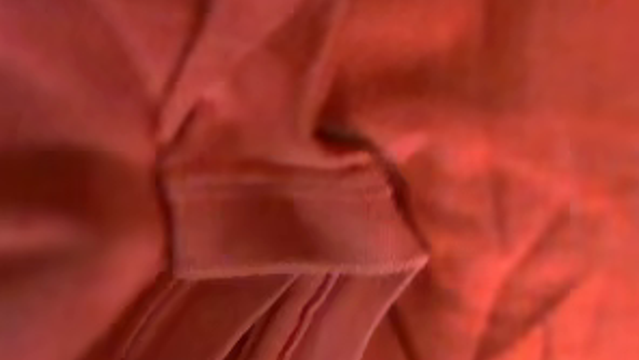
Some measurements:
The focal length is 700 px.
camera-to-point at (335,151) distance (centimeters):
16
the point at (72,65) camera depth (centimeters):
17
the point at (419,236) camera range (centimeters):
16
